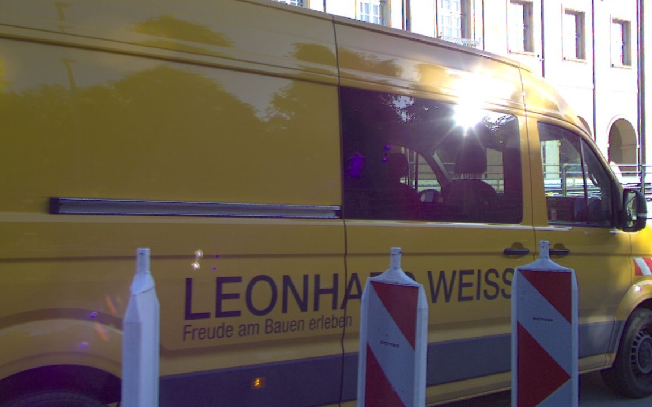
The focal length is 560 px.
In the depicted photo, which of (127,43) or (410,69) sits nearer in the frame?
(127,43)

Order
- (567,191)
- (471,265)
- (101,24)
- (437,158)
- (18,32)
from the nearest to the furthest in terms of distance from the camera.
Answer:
1. (18,32)
2. (101,24)
3. (567,191)
4. (437,158)
5. (471,265)

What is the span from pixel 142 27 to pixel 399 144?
59.5 inches

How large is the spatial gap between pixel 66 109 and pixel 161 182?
1.61ft

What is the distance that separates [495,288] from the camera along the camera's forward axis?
3.57 meters

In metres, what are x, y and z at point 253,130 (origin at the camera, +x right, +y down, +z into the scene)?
(-0.36, -0.35, 2.74)

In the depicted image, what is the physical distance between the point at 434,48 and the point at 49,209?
243 cm

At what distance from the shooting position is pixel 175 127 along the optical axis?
2.52m

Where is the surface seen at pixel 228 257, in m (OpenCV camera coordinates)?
(-0.46, 0.25, 2.61)

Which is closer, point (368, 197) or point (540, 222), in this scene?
point (368, 197)

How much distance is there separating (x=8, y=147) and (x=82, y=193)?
0.33 meters

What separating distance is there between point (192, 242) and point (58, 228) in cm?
57

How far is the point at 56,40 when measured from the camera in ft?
7.41

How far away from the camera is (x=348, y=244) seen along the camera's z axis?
9.80 feet

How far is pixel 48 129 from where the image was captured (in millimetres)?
2224

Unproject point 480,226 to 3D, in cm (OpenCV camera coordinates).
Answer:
(98, 14, 358)

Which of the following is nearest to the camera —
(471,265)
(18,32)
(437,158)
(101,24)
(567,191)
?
(18,32)

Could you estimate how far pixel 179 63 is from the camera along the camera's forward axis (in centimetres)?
254

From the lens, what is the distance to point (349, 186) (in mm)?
2960

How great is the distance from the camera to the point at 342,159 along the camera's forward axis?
9.70ft

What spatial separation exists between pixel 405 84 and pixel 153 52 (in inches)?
59.4

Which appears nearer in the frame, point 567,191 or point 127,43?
point 127,43

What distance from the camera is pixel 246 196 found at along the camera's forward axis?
8.89ft
